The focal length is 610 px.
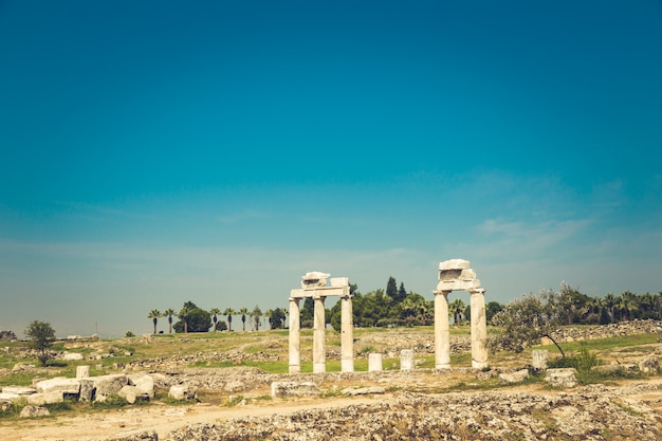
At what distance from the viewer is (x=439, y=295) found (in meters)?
42.9

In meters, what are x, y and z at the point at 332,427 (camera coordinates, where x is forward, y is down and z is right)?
(20.33, 6.87, 0.05)

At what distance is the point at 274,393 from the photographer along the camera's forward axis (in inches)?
1218

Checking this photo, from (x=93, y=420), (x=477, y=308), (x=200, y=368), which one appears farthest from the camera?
(x=200, y=368)

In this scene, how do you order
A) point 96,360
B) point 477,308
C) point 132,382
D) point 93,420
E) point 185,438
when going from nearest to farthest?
point 185,438 → point 93,420 → point 132,382 → point 477,308 → point 96,360

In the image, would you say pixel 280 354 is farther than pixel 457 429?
Yes

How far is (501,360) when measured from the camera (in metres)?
45.5

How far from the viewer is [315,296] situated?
4619 cm

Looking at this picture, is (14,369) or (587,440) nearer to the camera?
(587,440)

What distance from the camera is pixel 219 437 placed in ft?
61.5

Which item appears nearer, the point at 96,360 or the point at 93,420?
the point at 93,420

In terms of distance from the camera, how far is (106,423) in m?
23.5

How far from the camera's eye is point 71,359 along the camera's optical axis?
63.0m

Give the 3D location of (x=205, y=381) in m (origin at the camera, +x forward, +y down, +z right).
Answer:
(37.81, 9.90, -7.72)

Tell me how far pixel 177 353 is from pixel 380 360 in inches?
1363

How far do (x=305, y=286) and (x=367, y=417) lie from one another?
2609 centimetres

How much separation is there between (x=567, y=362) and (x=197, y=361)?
35675 mm

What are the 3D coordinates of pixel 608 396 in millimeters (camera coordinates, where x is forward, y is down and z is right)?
(25375, 7259, 11479)

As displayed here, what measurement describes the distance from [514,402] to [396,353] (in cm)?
4008

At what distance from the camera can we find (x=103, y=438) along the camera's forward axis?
18.9 m

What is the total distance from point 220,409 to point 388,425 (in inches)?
395

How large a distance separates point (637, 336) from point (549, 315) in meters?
20.4

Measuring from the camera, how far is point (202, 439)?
60.6 ft
